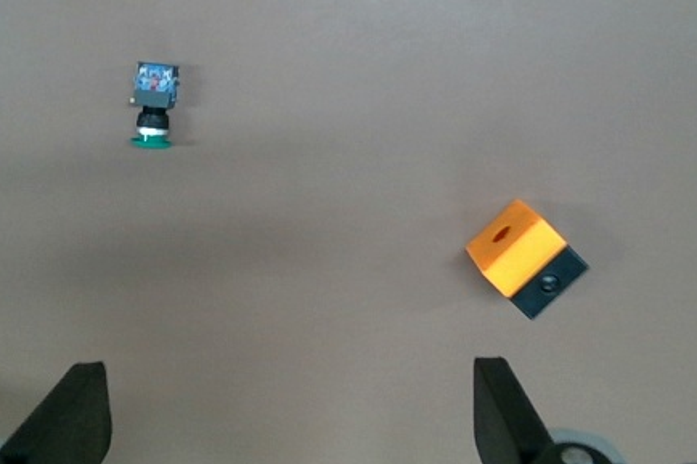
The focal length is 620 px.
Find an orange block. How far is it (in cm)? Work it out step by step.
Pixel: (516, 244)
Opposite edges: (484, 275), (543, 219)
Size in the image = √((543 − 484)² + (275 − 219)²) = 81 px
True size ≈ 7.2 cm
Distance from the camera = focal length × true size / size in the image = 620 × 7.2 / 81 = 55.1 cm
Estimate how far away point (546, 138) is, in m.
0.599
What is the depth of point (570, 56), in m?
0.586
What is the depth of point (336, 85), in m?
0.589
